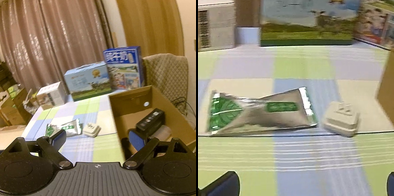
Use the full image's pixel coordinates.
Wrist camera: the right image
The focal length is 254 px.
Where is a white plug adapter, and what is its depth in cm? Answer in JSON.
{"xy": [341, 120], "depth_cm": 45.6}
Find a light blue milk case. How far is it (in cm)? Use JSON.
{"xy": [307, 9], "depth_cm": 62.5}
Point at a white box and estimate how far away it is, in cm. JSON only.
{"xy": [200, 22], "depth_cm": 55.5}
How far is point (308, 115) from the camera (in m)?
0.47
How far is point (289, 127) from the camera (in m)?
0.45
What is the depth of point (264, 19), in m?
0.61
